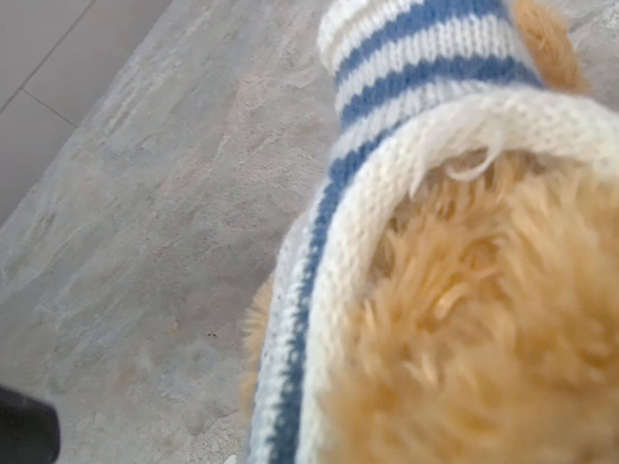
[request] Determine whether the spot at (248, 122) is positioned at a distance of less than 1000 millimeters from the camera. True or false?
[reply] True.
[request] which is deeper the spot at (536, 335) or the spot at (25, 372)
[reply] The spot at (25, 372).
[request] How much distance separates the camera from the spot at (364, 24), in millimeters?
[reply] 115 millimeters.
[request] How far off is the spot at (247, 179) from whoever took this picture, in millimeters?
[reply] 441 millimeters.
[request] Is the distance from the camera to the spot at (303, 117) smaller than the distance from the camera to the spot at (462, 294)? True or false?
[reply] False.
